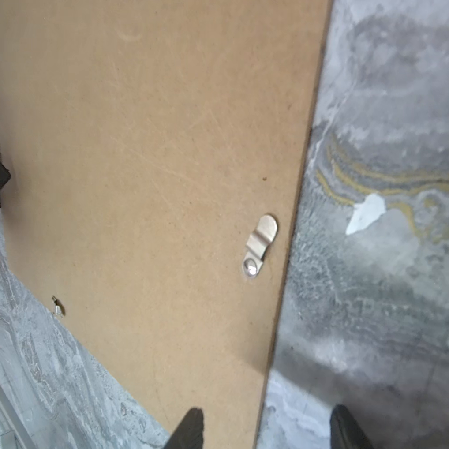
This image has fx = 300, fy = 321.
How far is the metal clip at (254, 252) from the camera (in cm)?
10.8
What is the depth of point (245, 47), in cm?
9.3
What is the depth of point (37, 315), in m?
0.262
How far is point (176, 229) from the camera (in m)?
0.126
